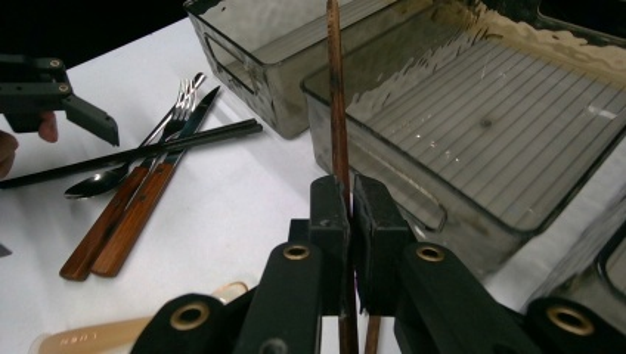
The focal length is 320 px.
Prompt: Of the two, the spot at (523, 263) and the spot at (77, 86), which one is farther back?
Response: The spot at (77, 86)

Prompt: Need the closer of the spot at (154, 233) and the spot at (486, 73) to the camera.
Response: The spot at (154, 233)

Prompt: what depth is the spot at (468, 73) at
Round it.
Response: 31 cm

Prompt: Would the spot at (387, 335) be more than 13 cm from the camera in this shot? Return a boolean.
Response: True

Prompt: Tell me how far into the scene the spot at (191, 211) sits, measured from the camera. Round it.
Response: 25 cm

